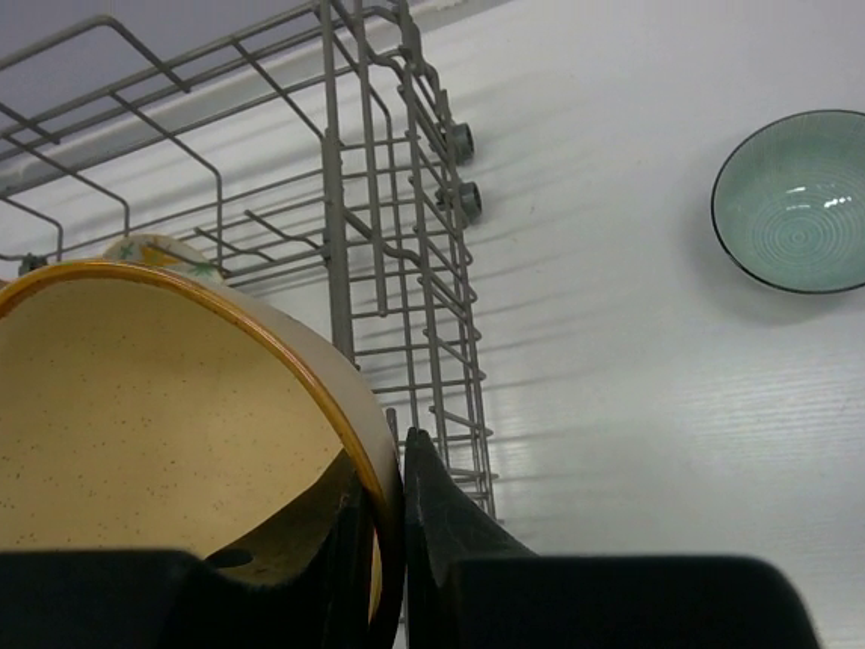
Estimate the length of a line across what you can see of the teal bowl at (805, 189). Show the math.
Actual span ≈ 10.5 cm
Edges: (802, 113), (802, 292)
Span in the image = 292 - 113 = 179 px
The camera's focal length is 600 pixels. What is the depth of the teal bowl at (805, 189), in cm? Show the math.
Distance from the camera = focal length · actual span / span in the image = 600 · 10.5 / 179 = 35.2 cm
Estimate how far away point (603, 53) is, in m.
0.459
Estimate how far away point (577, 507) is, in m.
0.408
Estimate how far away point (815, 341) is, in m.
0.376
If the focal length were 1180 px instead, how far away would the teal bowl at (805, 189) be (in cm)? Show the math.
Distance from the camera = focal length · actual span / span in the image = 1180 · 10.5 / 179 = 69.2 cm
